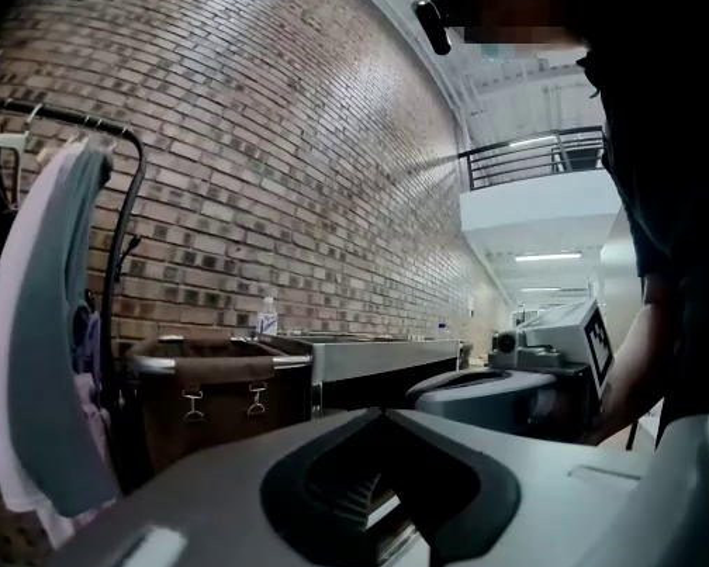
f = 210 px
Going straight from the brick wall at x=282, y=163 to the spot at pixel x=521, y=155 covers 3499 millimeters.
From where the picture was taken, the spot at pixel x=269, y=207 is about 845 millimeters away.
In the real scene, the spot at pixel x=269, y=207 and the spot at pixel x=494, y=422 are separated by 953 millimeters, point to point.
In this photo, of the brick wall at x=282, y=163 and the spot at pixel x=502, y=148, the more distant one is the spot at pixel x=502, y=148.
Along the optical axis, the spot at pixel x=241, y=280 is offset behind the spot at pixel x=494, y=422 by 646 millimeters.
The distance between the camera and the spot at pixel x=498, y=303 comes out to 4747 millimeters.
Looking through the camera, the spot at pixel x=228, y=270 is about 714 millimeters away.
Measured in 3D, the distance from the spot at pixel x=502, y=148 to the spot at pixel x=498, y=303 is 3711 millimeters.
